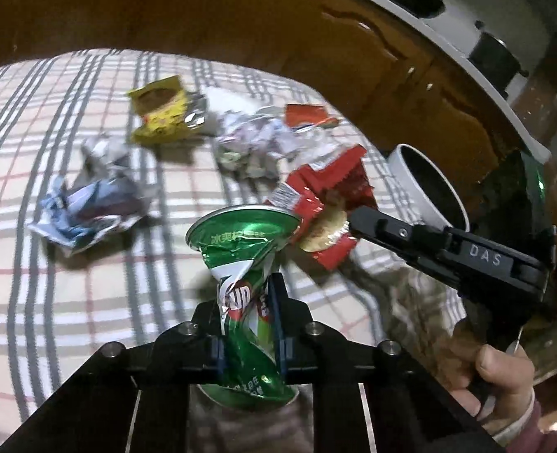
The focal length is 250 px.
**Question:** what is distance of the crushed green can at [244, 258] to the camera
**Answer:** 10.3 centimetres

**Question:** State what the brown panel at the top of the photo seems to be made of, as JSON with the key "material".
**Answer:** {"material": "wood"}

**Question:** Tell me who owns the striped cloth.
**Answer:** I can't tell from the photo who owns the striped cloth.

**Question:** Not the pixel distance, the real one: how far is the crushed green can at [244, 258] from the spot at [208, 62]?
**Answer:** 34.7 centimetres

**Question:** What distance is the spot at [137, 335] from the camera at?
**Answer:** 11.1 centimetres

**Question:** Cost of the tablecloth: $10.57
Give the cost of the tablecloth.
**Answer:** The tablecloth costs $10.57.

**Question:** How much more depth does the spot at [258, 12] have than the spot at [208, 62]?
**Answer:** 33.9 centimetres

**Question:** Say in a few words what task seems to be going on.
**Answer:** Picking up crumpled litter

